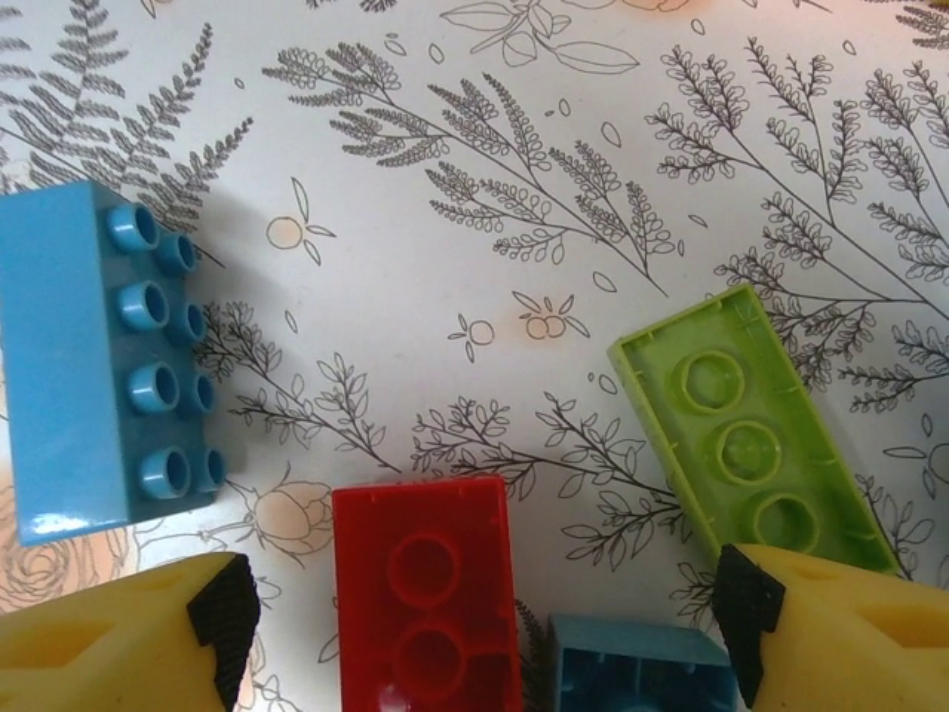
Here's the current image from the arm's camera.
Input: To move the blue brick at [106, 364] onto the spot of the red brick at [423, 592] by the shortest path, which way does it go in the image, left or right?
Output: Right.
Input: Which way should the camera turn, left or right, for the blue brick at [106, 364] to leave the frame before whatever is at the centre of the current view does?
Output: Right.
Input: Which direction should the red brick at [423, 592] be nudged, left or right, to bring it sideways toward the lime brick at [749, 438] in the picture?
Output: Right.
